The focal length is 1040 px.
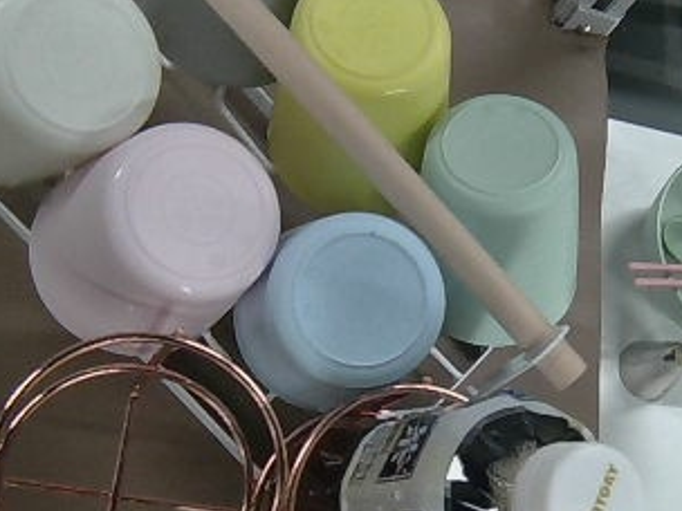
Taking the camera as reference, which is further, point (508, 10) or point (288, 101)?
point (508, 10)

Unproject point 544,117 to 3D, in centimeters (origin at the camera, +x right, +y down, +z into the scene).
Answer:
(7.6, -5.2, 39.0)

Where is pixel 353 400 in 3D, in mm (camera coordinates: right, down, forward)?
(4, 49, 356)

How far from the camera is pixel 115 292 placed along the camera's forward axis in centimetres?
34.8

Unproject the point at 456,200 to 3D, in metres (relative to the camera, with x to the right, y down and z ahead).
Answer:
(0.041, -0.020, 0.375)

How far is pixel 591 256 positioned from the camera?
22.03 inches

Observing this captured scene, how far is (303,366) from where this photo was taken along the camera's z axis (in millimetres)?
340

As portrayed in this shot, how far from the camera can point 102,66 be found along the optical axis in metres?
0.350

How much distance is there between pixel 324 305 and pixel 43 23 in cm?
12.2

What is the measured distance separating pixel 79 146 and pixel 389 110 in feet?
0.337

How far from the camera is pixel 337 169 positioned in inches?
16.62

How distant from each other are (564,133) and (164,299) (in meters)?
0.158

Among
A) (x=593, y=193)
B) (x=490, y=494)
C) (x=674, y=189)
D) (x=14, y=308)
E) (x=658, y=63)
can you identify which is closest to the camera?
(x=490, y=494)

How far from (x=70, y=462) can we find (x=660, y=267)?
1.167ft

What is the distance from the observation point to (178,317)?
34.8 cm

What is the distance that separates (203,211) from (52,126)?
0.052 metres

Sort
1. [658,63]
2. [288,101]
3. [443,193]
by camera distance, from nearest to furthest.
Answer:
[443,193] < [288,101] < [658,63]

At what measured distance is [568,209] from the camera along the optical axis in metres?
0.387

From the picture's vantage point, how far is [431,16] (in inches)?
14.91

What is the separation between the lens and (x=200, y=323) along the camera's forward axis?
1.160 ft

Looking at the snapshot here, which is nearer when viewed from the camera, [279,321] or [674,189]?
[279,321]

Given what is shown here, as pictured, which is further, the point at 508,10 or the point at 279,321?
the point at 508,10

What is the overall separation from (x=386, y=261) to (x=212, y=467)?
17.3 cm
